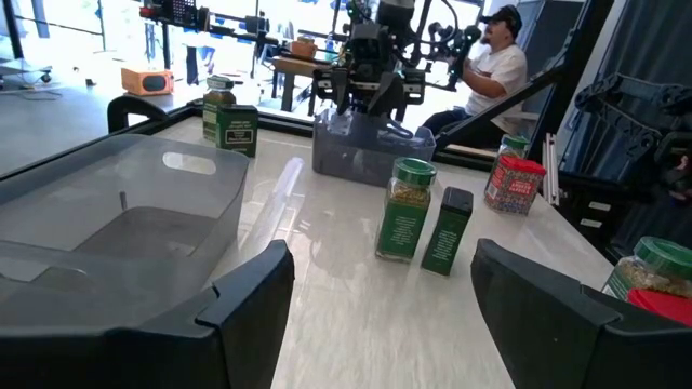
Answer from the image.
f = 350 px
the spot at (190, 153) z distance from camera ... 16 inches.
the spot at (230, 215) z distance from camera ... 14 inches.
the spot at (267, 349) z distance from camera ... 3 inches.
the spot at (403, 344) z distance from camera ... 12 inches.
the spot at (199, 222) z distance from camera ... 17 inches.
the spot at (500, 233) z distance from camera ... 22 inches.
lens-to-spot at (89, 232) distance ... 14 inches.
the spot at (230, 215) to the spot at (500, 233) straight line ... 16 inches.
